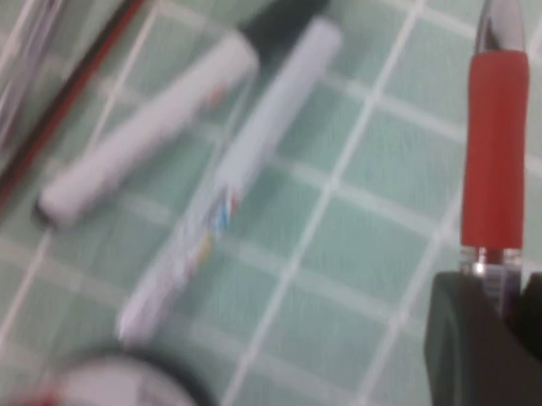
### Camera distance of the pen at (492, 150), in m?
0.116 m

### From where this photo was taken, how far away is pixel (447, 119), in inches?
9.3 in

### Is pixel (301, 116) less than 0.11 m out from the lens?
No

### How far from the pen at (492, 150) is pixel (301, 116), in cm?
12.8 cm

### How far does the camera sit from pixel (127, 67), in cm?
24.0 cm

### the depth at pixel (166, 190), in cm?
23.8 cm

